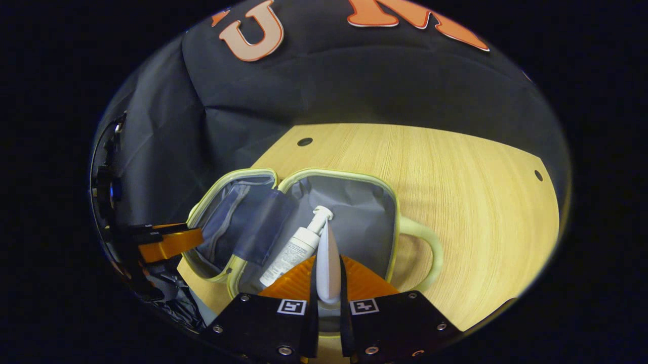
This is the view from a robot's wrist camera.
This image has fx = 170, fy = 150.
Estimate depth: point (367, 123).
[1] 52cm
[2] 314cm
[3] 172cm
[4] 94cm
1
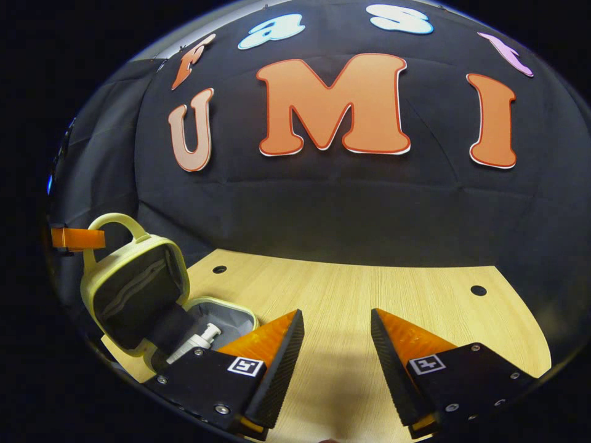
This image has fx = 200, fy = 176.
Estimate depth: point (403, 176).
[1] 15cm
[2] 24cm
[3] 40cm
3
